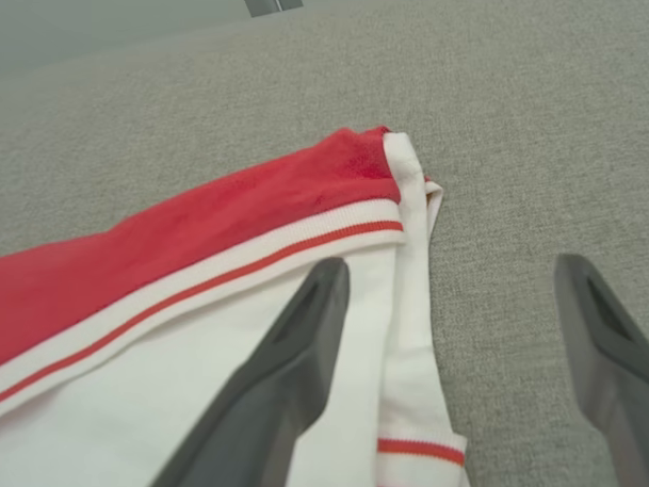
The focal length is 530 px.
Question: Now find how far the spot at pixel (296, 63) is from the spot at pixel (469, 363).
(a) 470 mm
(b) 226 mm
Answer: b

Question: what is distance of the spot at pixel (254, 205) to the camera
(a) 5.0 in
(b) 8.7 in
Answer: b

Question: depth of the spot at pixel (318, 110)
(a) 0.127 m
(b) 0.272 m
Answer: b

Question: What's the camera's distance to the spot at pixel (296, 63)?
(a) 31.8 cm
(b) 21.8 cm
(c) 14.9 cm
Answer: a

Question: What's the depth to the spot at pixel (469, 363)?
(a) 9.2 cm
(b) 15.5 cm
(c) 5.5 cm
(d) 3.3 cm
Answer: b

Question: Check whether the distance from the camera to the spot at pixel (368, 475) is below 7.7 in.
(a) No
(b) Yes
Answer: b

